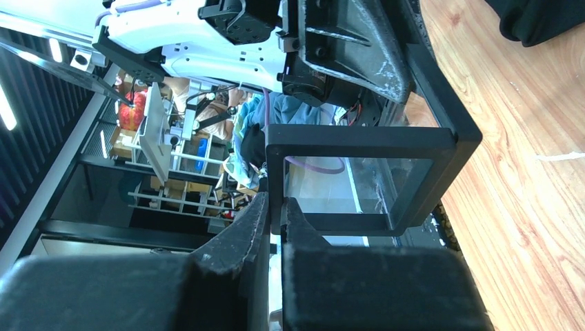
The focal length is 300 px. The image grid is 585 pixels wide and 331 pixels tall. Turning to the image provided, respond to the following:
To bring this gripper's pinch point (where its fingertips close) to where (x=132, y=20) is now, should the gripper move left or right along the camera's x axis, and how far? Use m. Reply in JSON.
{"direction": "left", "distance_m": 0.193}

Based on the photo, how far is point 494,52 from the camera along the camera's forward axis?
0.292 metres

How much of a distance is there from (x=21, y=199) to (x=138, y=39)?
14.114ft

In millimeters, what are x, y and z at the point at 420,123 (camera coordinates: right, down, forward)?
(165, -50, 372)

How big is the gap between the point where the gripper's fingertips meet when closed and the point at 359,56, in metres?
0.095

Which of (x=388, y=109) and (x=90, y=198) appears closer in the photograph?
(x=388, y=109)

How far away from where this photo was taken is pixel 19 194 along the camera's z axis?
134.32 inches

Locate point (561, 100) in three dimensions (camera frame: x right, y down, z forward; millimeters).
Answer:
(212, -50, 229)

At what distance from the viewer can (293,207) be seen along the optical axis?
0.118 m

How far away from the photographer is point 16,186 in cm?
333.9

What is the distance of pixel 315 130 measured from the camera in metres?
0.108

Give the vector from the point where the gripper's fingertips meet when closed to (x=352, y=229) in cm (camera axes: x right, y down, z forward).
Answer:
(3.9, 1.6, 0.4)

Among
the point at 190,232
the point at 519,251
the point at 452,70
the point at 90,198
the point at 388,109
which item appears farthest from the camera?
the point at 190,232

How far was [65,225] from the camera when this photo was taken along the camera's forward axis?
11.942 ft

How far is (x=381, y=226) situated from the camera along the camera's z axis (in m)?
0.154

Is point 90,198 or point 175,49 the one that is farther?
point 90,198

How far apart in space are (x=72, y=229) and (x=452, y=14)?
4478mm

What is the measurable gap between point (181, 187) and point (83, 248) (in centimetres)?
164.1

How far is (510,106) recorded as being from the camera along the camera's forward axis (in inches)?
10.46

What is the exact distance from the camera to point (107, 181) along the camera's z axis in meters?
4.378

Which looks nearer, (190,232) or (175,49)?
(175,49)

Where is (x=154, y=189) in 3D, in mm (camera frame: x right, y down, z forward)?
(-2106, 408, 4593)

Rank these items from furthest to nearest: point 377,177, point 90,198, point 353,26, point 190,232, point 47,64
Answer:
1. point 190,232
2. point 90,198
3. point 47,64
4. point 353,26
5. point 377,177

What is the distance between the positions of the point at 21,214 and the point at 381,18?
4.654m

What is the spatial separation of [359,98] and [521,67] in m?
0.261

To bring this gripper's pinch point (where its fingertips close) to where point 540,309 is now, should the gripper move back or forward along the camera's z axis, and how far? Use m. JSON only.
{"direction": "forward", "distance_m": 0.065}

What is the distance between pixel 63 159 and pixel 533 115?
15.927ft
